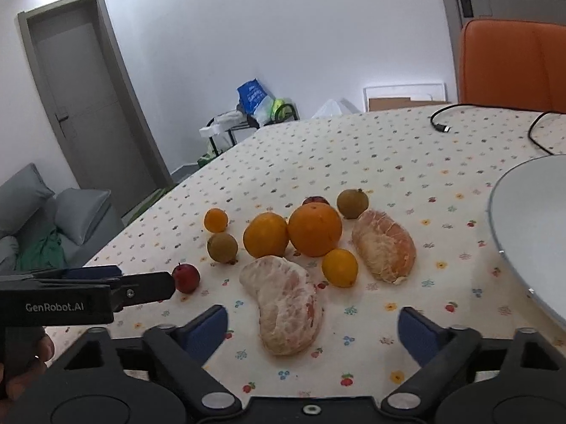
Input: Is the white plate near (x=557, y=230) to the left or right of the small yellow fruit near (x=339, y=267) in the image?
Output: right
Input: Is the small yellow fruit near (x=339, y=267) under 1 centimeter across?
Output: No.
